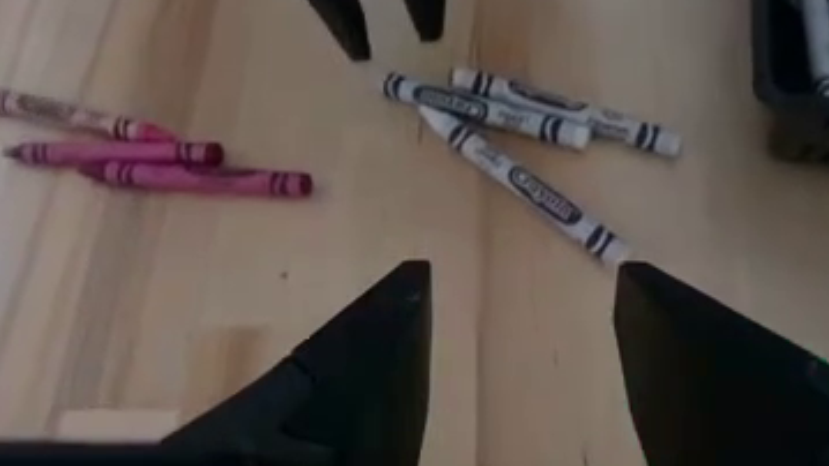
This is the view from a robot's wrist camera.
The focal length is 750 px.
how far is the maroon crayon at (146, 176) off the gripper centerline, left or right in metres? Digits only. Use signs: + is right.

-0.12

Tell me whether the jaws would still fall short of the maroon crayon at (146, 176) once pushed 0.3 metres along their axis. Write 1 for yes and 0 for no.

0

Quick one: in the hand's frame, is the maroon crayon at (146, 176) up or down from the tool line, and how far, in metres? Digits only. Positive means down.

0.04

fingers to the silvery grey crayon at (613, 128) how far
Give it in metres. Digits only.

0.15

